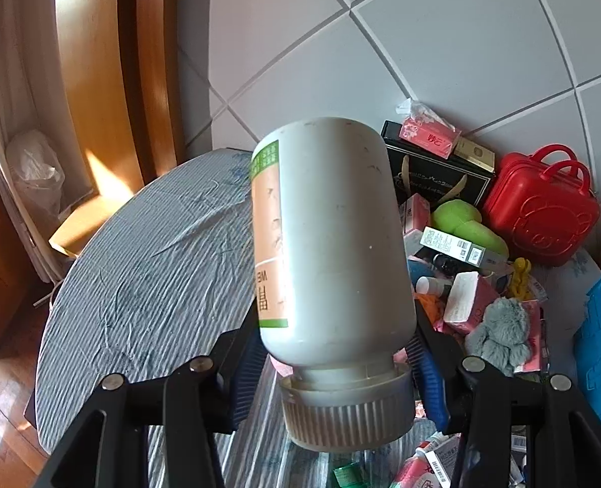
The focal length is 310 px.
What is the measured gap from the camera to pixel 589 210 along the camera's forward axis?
1.577 feet

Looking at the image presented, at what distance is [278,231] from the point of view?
0.299ft

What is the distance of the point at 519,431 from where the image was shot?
348mm

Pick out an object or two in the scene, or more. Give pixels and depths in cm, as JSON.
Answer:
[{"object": "grey plush", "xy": [504, 334], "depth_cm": 35.5}, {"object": "white plastic bottle", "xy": [330, 238], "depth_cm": 8.5}, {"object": "green cap", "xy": [350, 480], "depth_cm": 32.1}, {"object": "red mini suitcase", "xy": [542, 208], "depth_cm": 51.8}, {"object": "round table", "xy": [144, 268], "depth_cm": 57.0}, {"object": "black gift box", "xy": [441, 172], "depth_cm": 61.8}]

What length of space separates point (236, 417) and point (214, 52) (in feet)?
2.78

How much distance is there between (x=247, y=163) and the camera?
2.723ft

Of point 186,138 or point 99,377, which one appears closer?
point 99,377

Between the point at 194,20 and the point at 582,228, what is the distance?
1119 mm

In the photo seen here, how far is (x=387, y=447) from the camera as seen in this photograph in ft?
1.24

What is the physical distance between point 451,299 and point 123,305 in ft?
1.89

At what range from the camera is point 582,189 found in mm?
484

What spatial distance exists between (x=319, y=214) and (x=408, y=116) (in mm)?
631

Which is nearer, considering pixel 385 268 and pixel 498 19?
pixel 385 268

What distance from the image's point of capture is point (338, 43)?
60.4 cm

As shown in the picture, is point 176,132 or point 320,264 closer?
point 320,264

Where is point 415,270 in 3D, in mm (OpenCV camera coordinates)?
(193, 46, 495)

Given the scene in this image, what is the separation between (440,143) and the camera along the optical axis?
0.57 metres

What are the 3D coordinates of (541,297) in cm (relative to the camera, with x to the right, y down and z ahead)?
(51.0, 12.6, 51.1)
